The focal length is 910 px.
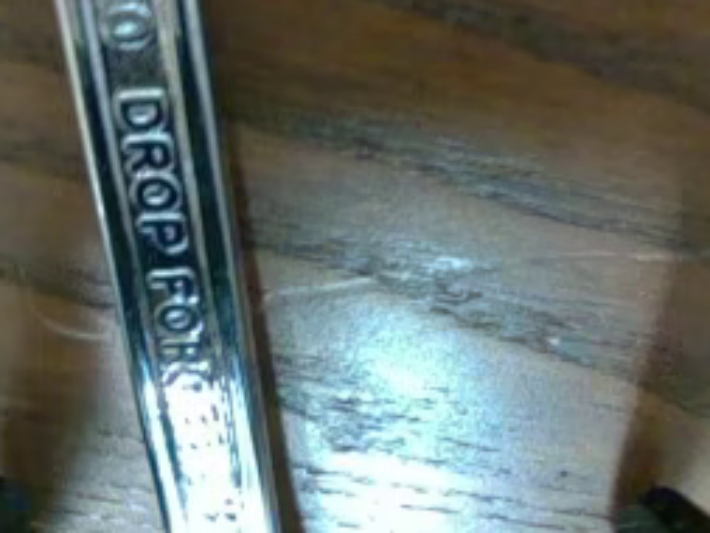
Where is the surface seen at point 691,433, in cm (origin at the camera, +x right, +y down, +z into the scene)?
(3.4, 1.7, 9.4)

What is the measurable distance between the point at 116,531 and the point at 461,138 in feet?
0.193

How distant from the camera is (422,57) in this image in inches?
2.84

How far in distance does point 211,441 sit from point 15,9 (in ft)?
0.140

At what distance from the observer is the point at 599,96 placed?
0.243 feet

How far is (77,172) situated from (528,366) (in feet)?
0.151

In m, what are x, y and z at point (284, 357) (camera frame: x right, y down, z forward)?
(-0.007, 0.009, 0.088)

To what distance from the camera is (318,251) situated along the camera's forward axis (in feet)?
0.269

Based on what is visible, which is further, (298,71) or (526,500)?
(526,500)

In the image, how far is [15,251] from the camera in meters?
0.081

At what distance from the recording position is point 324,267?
0.272 feet

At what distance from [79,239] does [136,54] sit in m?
0.021

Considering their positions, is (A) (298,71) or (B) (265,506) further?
(B) (265,506)

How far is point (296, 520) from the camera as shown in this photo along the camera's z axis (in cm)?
10.0

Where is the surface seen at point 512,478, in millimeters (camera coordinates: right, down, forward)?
(16, 22, 97)

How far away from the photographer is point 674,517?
8.6 cm

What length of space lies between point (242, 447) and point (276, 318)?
0.013 metres

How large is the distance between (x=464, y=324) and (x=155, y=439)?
31 millimetres

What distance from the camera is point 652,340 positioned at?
3.46 inches

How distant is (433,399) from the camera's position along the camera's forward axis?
9.1cm
